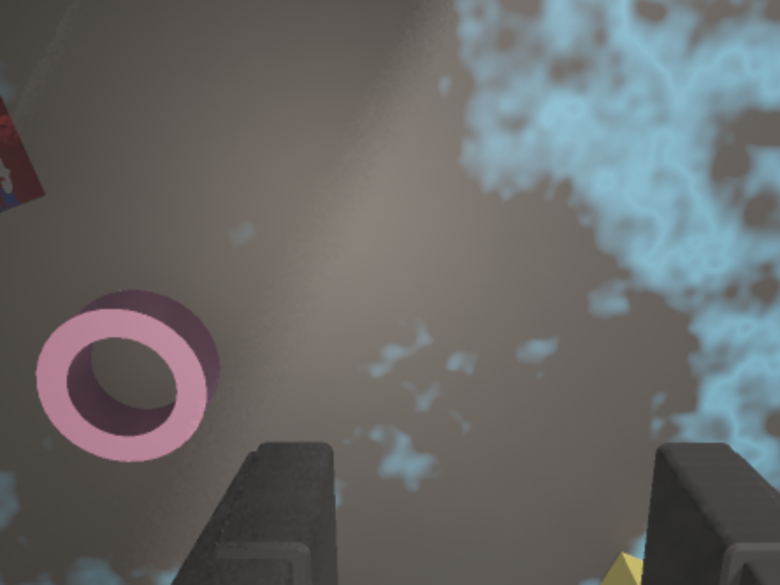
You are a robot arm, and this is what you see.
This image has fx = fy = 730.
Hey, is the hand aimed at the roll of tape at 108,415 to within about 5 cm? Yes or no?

no

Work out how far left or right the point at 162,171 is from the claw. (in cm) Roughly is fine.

Probably 8 cm left.

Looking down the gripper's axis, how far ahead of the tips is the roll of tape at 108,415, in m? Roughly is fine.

0.13 m.

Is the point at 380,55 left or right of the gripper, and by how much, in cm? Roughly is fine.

From here, 2 cm left.

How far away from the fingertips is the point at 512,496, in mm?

Something like 167 mm.

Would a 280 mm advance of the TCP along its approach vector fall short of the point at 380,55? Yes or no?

no

